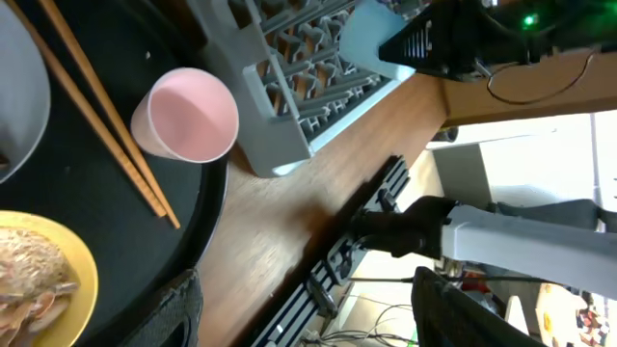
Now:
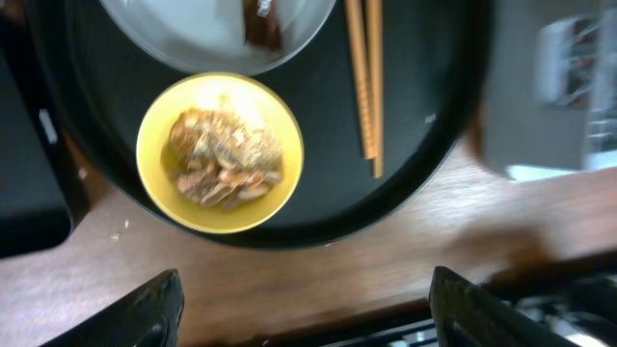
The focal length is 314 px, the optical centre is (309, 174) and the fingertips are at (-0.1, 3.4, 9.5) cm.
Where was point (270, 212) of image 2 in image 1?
[80, 327]
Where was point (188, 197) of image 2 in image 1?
out of view
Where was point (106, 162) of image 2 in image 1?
out of view
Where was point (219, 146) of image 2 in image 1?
out of view
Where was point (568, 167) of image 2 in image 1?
[304, 158]
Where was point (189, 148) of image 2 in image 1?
out of view
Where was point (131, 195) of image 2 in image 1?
out of view
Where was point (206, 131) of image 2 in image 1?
out of view
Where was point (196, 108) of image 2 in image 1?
out of view
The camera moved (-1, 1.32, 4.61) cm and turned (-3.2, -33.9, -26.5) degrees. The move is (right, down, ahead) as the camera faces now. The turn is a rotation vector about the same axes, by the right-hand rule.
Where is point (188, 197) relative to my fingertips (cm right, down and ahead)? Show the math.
Match in image 1: out of view, so can't triangulate
Estimated depth ≈ 25.4 cm
Right of the camera = (x - centre x) · depth / focal length = (188 - 309) · 25.4 / 314 = -9.8 cm
Down from the camera = (y - centre y) · depth / focal length = (197 - 174) · 25.4 / 314 = 1.9 cm
Offset = (right, down, depth) - fingertips = (-9.8, 1.9, 25.4) - (-0.1, 3.4, 9.5) = (-9.7, -1.5, 15.9) cm
Between the fingers? no
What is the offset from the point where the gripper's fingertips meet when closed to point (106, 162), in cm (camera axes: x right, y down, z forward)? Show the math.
Match in image 1: out of view, so can't triangulate
Estimated depth ≈ 25.6 cm
Right of the camera ≈ -16.7 cm
Down from the camera ≈ -1.0 cm
Offset = (right, down, depth) - fingertips = (-16.7, -1.0, 25.6) - (-0.1, 3.4, 9.5) = (-16.6, -4.4, 16.1) cm
Between the fingers? no
